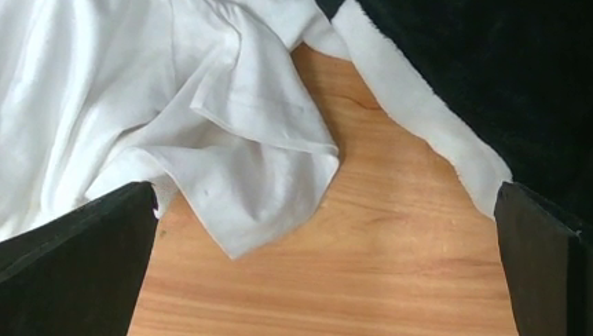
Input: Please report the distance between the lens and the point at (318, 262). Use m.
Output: around 0.357 m
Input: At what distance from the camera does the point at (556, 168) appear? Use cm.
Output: around 21.9 cm
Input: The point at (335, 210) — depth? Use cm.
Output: around 35.4 cm
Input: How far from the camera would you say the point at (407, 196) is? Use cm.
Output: around 35.1 cm
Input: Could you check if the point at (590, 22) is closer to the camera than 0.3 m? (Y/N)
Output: Y
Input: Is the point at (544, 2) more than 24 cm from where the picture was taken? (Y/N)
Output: N
